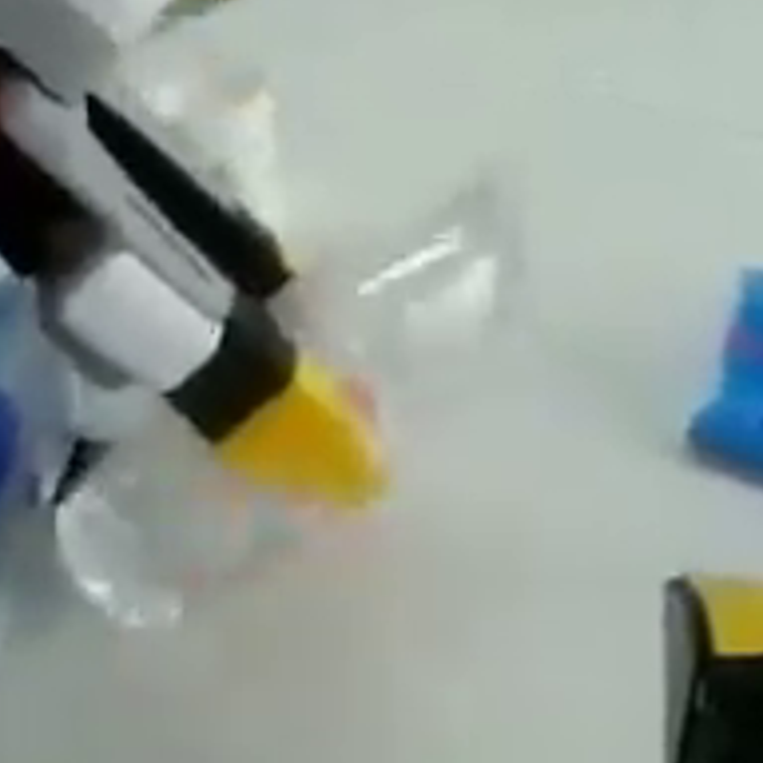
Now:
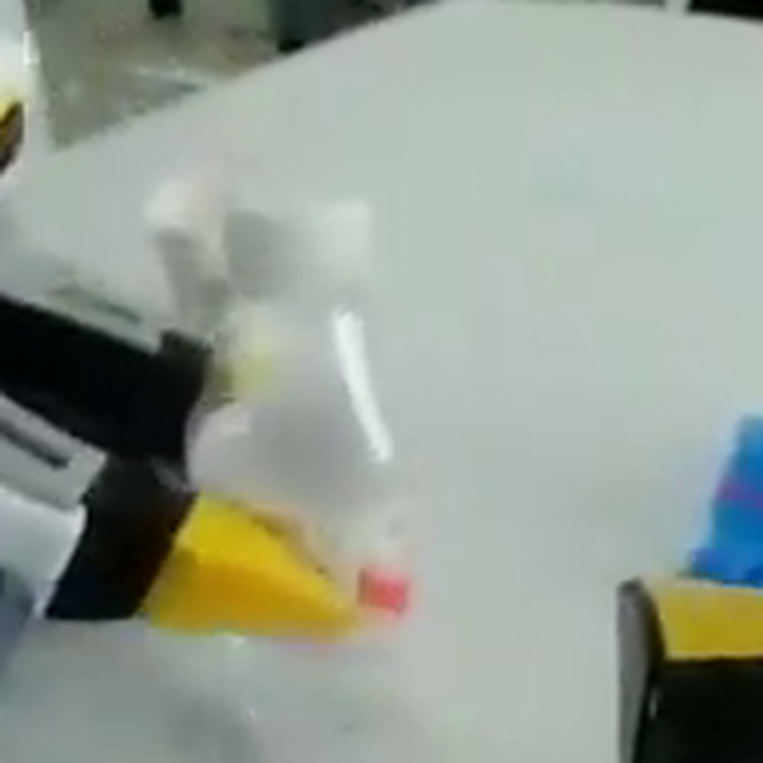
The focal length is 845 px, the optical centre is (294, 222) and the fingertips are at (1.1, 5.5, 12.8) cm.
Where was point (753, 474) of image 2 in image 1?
[760, 325]
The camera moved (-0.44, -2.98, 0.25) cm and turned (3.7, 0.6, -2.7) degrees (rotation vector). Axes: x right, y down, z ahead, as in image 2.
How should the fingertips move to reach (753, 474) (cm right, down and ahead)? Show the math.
Match in image 1: (760, 325)
Lens distortion: too large to triangulate
Depth ≈ 26.5 cm
Right of the camera ≈ 16.7 cm
Down from the camera ≈ 9.2 cm
From the fingertips = (right, down, depth) - fingertips = (16.7, 9.2, 26.5) - (1.1, 5.5, 12.8) = (15.6, 3.7, 13.7) cm
If I closed now, would that point be between the fingertips? no
